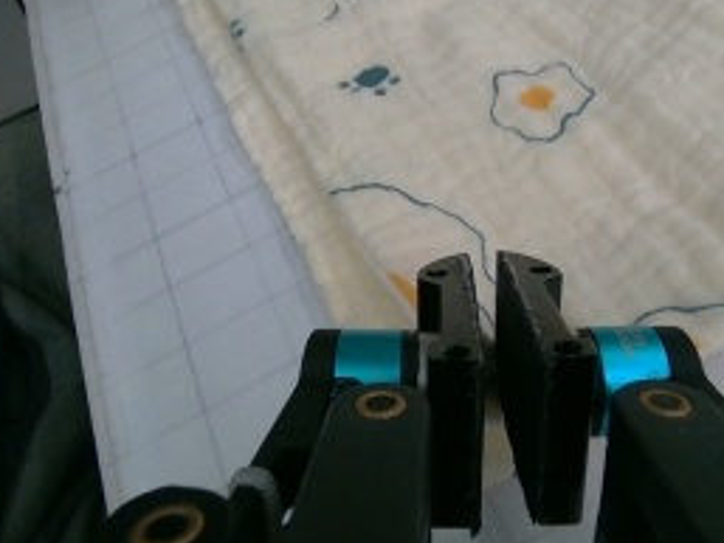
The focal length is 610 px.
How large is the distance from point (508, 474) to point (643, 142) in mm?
95

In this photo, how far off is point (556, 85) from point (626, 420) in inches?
4.96

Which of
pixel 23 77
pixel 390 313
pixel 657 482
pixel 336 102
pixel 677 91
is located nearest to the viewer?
pixel 657 482

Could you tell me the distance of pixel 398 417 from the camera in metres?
0.066

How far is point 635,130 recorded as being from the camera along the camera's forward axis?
150mm

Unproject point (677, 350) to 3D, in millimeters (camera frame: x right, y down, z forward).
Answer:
(41, 10, 76)

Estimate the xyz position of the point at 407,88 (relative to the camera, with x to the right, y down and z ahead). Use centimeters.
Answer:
(1.4, -5.4, 18.3)

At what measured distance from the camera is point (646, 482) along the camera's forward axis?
0.058 meters

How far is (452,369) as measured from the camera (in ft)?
0.247

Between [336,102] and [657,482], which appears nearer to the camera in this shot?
[657,482]

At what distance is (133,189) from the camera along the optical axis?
0.193 m

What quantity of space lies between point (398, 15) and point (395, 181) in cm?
7.3

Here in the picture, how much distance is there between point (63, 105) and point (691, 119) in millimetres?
207

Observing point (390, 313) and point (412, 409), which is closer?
point (412, 409)

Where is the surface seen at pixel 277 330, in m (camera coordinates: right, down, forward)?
(-0.020, 0.014, 0.149)

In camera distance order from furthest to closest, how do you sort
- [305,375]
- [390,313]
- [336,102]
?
[336,102] > [390,313] > [305,375]

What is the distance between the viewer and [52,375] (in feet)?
0.926

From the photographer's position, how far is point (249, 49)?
21.7cm

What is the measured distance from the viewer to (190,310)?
160 millimetres

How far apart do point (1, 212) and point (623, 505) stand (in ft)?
1.114

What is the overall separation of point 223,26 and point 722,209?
18.0cm

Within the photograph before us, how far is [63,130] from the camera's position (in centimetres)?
22.1

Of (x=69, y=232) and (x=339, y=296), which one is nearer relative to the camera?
(x=339, y=296)
